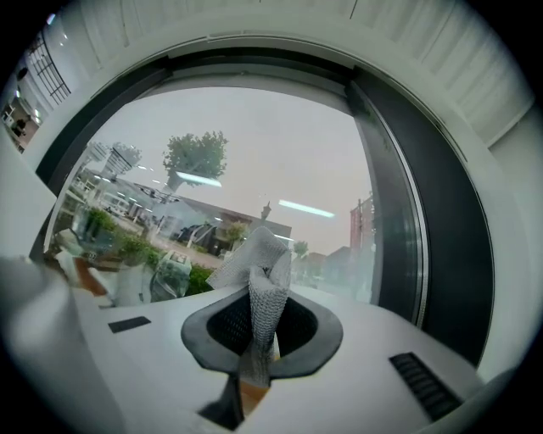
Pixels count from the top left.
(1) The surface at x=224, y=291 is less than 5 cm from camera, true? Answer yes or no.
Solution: no
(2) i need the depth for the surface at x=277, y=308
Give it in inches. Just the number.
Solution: 3.0
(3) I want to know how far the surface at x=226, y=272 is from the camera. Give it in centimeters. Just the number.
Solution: 10.6
